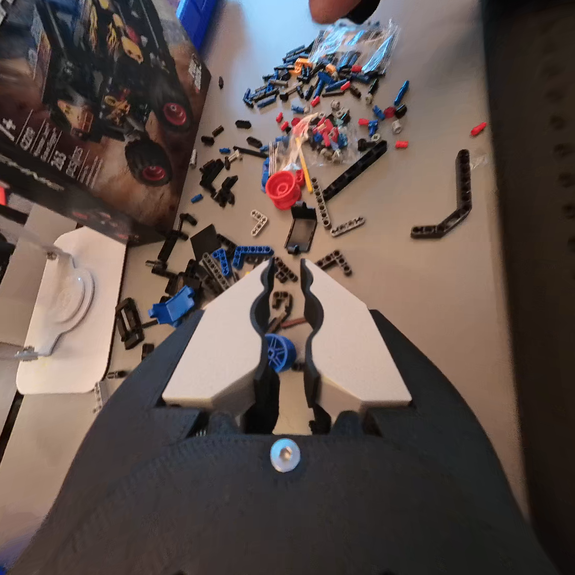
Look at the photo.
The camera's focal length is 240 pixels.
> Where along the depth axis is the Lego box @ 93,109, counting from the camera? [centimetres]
21.1 centimetres
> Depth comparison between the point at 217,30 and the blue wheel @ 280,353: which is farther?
The point at 217,30
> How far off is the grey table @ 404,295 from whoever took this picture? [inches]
7.2 inches
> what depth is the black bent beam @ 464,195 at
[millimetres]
180 millimetres
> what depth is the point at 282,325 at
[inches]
8.1 inches
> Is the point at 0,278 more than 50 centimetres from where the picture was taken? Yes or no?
Yes
